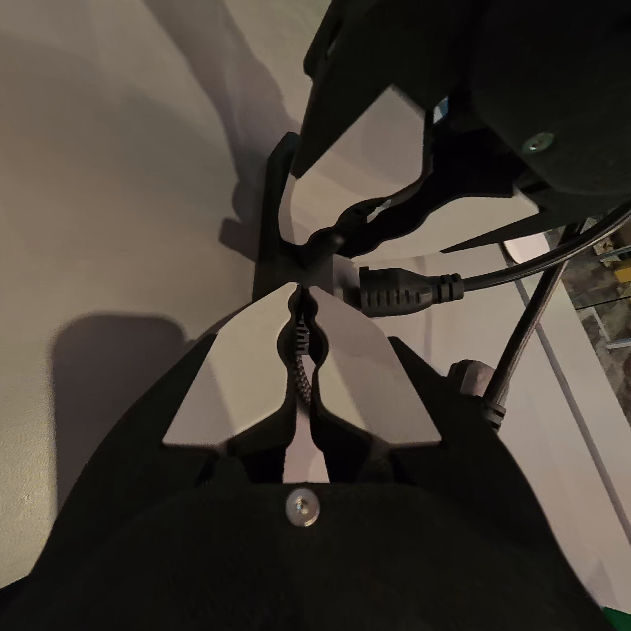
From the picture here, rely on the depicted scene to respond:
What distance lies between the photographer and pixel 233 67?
201mm

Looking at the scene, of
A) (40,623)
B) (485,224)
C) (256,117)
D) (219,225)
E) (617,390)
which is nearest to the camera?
(40,623)

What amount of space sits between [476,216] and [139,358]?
0.473ft

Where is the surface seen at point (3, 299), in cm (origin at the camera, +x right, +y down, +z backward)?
(-11.6, -0.6, -10.3)

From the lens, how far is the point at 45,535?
0.095 m

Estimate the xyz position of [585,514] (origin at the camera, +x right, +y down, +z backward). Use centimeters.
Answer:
(26.2, 19.2, -29.8)

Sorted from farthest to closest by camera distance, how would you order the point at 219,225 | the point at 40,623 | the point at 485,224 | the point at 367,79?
1. the point at 219,225
2. the point at 485,224
3. the point at 367,79
4. the point at 40,623

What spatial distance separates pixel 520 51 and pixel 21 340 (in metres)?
0.164

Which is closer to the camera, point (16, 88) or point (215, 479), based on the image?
point (215, 479)

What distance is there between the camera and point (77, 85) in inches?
5.41

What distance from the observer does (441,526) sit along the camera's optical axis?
50 millimetres

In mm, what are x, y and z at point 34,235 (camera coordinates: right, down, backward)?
(-115, -33, -113)

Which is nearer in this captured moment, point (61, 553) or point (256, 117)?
point (61, 553)

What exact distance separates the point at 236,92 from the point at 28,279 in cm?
17.7

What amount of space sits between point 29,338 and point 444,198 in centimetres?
15.7

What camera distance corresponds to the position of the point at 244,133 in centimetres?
19.0

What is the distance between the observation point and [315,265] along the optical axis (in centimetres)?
14.5

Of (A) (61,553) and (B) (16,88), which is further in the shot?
(B) (16,88)

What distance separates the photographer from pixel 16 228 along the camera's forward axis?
0.110 meters

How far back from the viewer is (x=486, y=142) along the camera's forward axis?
92 millimetres

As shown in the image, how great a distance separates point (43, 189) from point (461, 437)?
179 millimetres

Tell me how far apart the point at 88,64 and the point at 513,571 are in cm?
24.7

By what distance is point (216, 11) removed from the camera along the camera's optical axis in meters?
0.207
